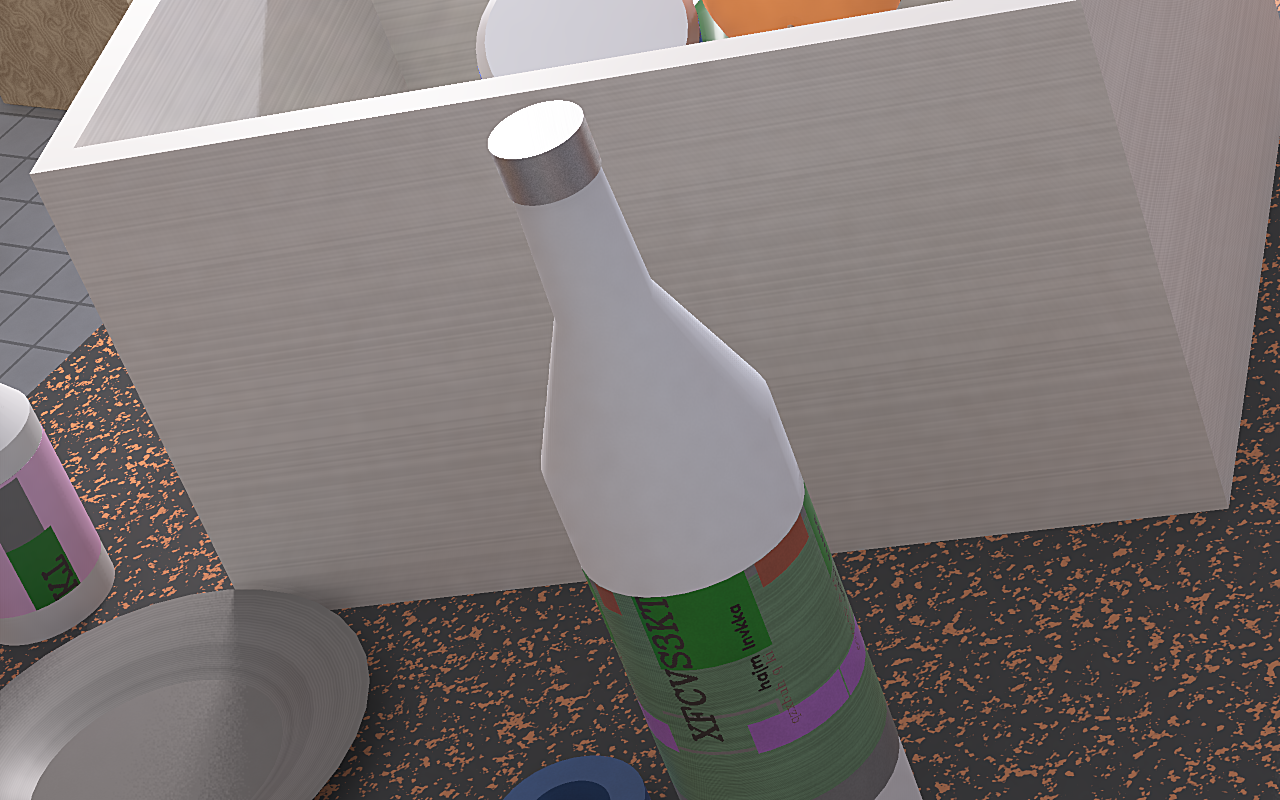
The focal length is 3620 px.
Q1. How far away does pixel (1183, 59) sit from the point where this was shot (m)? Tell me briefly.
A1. I'd estimate 1.34 metres.

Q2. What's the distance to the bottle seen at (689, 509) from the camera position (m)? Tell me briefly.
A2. It's 1.11 metres away.

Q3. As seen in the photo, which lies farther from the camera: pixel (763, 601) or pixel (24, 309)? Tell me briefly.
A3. Pixel (24, 309) is more distant.

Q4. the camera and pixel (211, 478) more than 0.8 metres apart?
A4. Yep

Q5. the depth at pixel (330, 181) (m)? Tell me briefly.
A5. 1.31 metres or so.

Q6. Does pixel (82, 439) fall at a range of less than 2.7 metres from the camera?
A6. Yep

